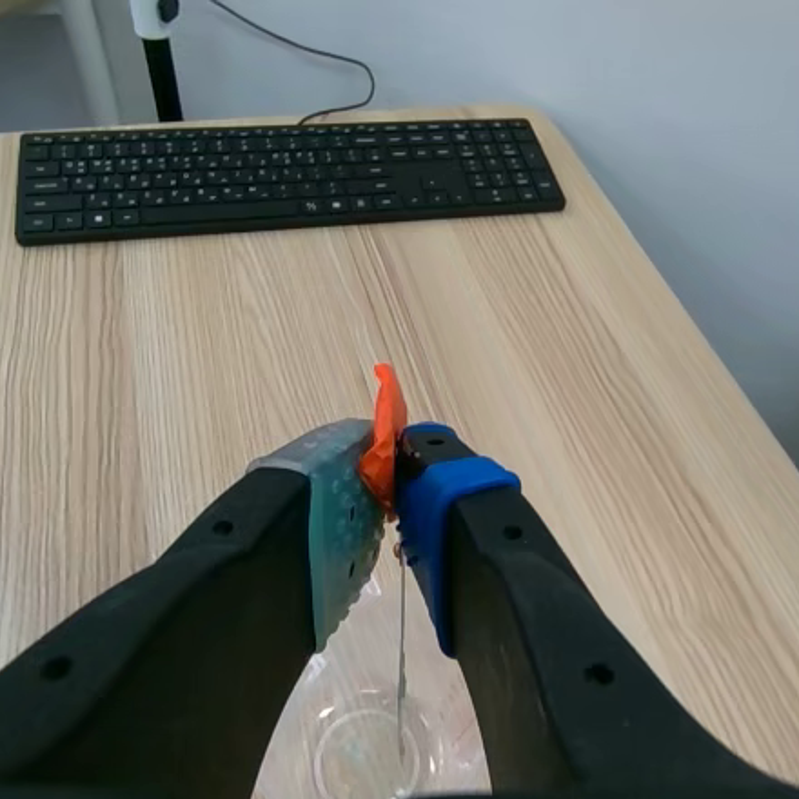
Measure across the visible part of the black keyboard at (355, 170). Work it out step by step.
Real size: about 41.1 cm
Endpoints: (19, 190), (545, 160)
Size in the image = sqrt((545 - 19)^2 + (190 - 160)^2) = 527 px
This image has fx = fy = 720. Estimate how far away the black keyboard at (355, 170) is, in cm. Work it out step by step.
Depth = focal length * real size / size in the image = 720 * 41.1 / 527 = 56.2 cm
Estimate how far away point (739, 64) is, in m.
0.591
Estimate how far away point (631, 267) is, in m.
0.566
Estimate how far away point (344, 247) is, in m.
0.537
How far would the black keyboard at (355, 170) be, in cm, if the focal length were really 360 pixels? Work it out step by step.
Depth = focal length * real size / size in the image = 360 * 41.1 / 527 = 28.1 cm
